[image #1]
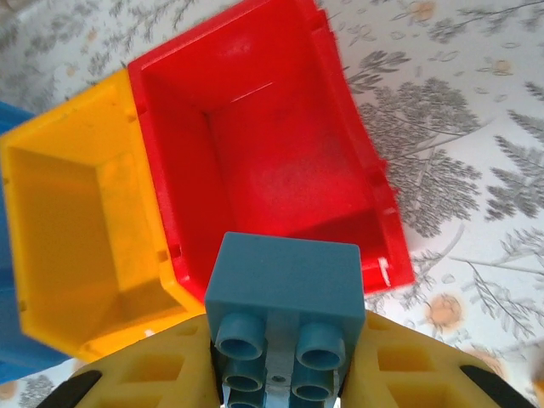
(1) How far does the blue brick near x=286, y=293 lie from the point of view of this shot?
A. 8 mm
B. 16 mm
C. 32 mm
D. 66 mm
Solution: D.
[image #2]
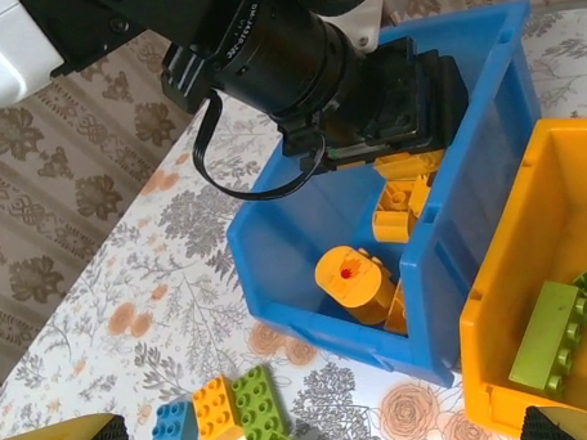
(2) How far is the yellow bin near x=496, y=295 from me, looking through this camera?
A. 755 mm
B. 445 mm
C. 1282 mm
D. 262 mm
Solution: D.
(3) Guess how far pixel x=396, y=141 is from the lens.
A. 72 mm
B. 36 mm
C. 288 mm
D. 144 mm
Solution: C.
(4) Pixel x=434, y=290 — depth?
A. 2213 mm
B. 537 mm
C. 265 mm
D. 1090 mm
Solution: C.
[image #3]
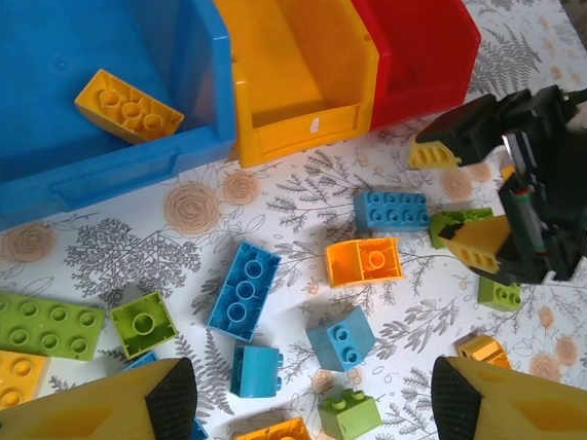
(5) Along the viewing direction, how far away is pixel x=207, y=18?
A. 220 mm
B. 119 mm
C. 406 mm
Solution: A.
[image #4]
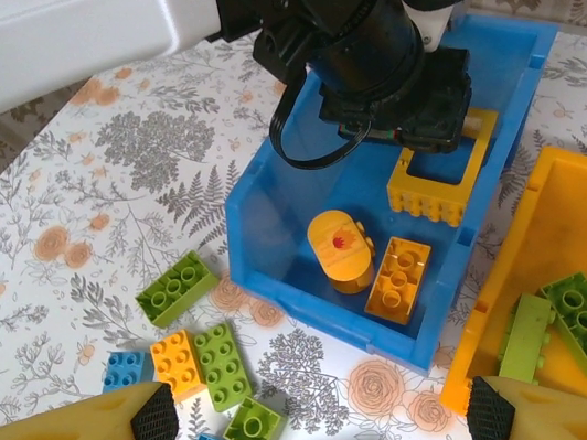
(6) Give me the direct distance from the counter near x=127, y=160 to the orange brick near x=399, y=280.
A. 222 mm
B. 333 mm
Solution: B.
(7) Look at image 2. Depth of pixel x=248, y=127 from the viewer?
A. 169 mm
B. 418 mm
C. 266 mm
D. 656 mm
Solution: D.
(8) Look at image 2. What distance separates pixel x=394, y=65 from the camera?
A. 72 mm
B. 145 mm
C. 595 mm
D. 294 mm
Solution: D.
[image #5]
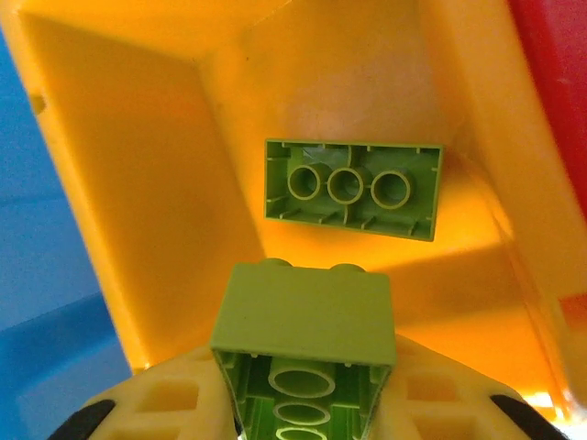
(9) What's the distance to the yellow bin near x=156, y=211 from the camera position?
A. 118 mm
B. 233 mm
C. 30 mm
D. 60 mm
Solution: A.
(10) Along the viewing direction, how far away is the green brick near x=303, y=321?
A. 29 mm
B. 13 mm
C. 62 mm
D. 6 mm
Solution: C.
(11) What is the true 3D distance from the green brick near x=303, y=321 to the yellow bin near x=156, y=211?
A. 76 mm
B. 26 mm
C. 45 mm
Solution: A.
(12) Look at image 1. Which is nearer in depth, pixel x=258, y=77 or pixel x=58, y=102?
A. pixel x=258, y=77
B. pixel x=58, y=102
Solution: A.
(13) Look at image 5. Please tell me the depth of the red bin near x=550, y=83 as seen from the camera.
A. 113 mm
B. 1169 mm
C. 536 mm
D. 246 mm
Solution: A.
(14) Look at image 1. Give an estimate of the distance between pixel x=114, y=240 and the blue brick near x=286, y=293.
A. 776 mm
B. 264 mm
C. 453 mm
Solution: B.
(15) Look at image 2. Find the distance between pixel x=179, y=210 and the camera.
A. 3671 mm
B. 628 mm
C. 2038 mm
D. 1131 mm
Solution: B.
